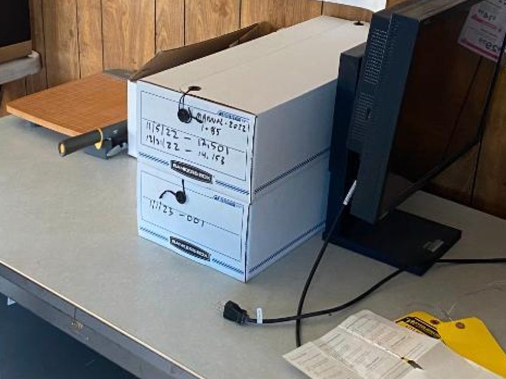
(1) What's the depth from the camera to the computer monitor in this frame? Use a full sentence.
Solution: The computer monitor sits 171 cm from the camera.
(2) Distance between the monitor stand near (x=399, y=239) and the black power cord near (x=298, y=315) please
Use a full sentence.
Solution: The segment joining the monitor stand near (x=399, y=239) and the black power cord near (x=298, y=315) has a length of 29 cm.
